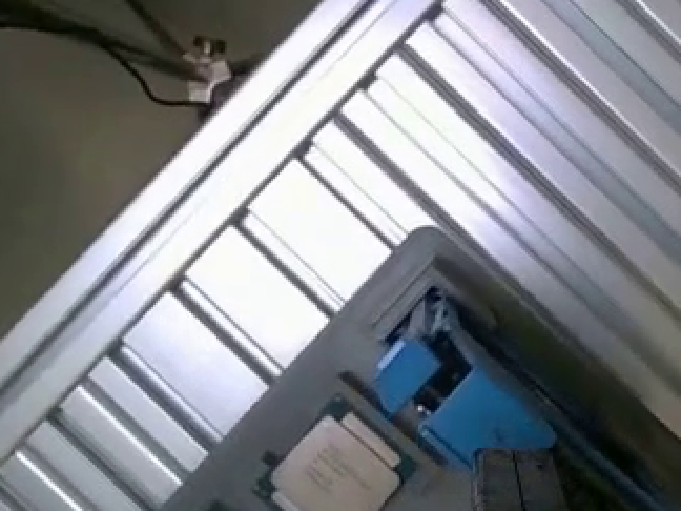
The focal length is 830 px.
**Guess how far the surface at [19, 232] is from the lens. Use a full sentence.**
The depth of the surface at [19, 232] is 1257 mm.

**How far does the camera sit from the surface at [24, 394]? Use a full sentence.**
The estimated depth of the surface at [24, 394] from the camera is 379 mm.

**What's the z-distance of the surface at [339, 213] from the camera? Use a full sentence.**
The picture puts the surface at [339, 213] at a depth of 355 mm.

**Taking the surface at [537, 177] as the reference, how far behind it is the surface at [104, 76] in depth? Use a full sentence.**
The extra depth of the surface at [104, 76] over the surface at [537, 177] is 883 mm.

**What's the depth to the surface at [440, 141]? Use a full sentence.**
The scene depth at the surface at [440, 141] is 347 mm.

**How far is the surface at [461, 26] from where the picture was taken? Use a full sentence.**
In camera coordinates, the surface at [461, 26] has a depth of 343 mm.

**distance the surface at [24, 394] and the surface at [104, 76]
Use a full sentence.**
The distance of the surface at [24, 394] from the surface at [104, 76] is about 924 mm.

